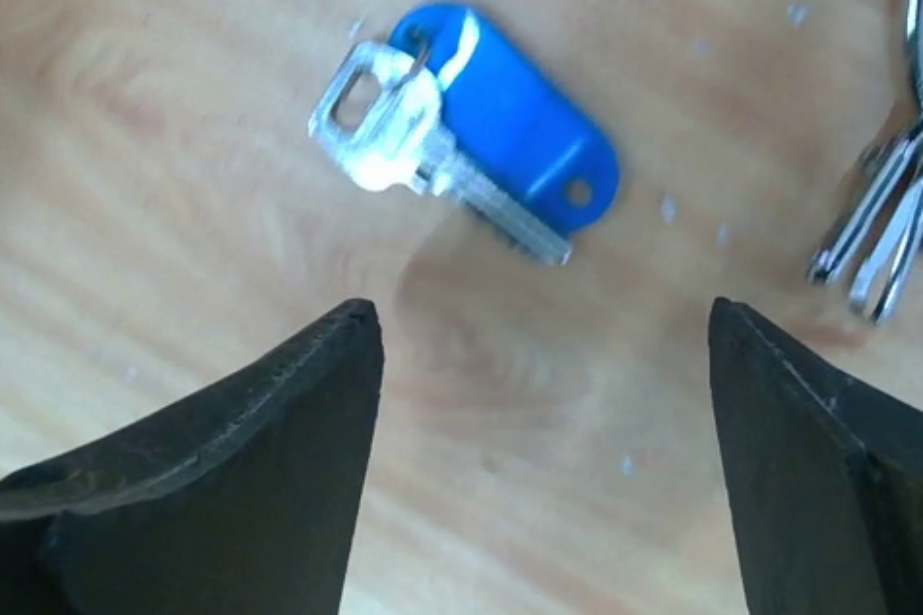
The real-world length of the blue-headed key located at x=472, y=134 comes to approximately 5.2 centimetres.
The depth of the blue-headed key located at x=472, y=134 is 14.6 centimetres.
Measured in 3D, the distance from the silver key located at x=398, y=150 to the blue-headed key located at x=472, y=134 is 1.4 centimetres.
